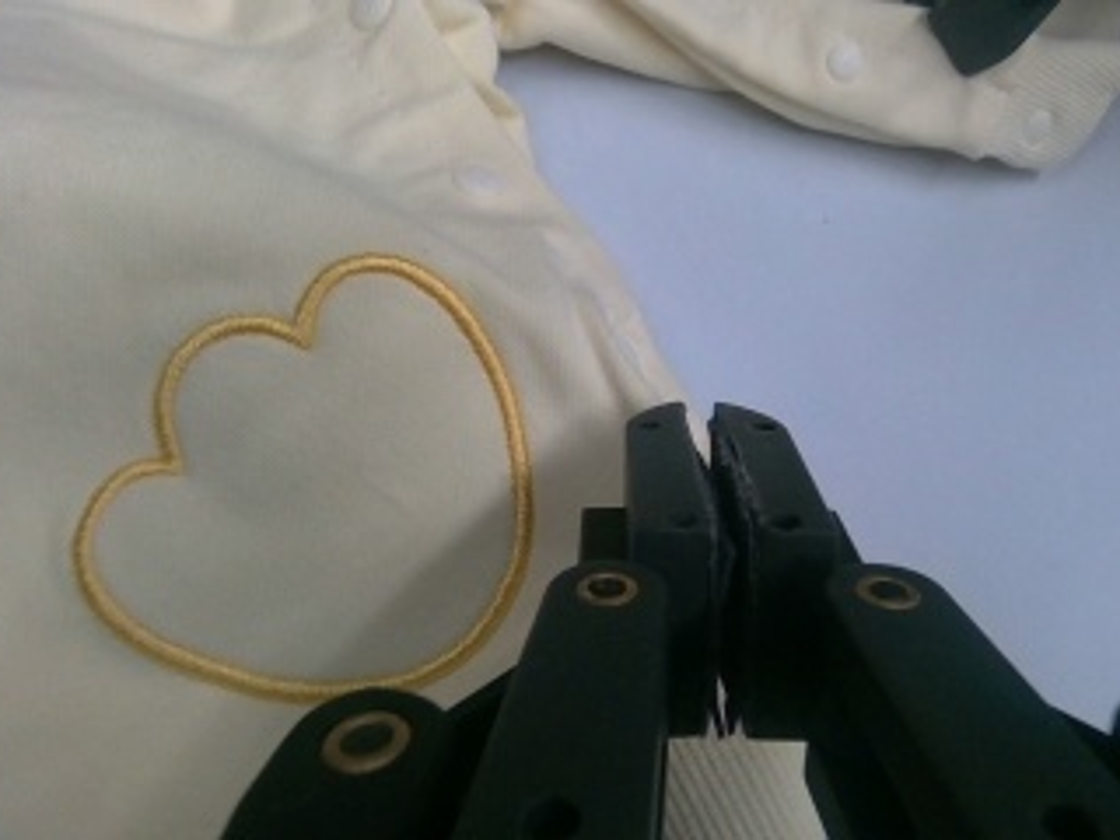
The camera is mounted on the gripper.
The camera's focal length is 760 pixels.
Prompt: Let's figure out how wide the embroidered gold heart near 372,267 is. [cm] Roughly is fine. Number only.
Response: 6

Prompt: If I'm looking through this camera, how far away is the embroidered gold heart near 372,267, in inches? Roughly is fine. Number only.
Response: 5

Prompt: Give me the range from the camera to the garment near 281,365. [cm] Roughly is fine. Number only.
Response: 12

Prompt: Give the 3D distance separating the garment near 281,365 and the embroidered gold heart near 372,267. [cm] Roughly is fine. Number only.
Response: 2

